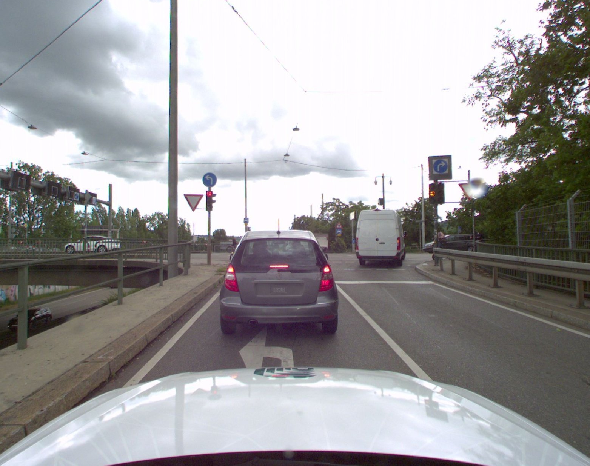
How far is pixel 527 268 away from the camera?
8081 mm

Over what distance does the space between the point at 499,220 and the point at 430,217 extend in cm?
3639

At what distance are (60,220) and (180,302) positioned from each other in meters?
82.4

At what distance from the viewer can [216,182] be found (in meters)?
15.5

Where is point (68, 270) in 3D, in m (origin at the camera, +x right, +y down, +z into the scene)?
(-11.25, 1.84, 17.64)

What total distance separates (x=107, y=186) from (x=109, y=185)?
0.46 metres

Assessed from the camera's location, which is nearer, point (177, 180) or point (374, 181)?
point (177, 180)

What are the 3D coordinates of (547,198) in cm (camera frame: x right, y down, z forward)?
(888, -119, 1332)

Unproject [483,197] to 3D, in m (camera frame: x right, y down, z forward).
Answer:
(8.69, -1.62, 17.34)

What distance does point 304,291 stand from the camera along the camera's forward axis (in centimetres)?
517

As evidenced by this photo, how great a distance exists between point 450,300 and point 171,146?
30.2 ft

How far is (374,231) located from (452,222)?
3935cm

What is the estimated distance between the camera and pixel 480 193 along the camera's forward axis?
17261mm

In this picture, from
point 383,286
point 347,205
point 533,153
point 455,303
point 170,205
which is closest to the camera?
point 455,303

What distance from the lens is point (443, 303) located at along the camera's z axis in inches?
312

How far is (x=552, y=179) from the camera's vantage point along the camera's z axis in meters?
14.1

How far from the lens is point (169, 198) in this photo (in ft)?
37.9

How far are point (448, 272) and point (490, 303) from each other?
4910 mm

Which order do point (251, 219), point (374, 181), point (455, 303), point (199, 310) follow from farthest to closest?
point (251, 219) → point (374, 181) → point (455, 303) → point (199, 310)

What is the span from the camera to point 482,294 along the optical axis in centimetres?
887

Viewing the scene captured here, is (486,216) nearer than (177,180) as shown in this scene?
No

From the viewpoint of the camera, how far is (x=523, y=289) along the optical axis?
880cm

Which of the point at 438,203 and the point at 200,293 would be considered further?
the point at 438,203
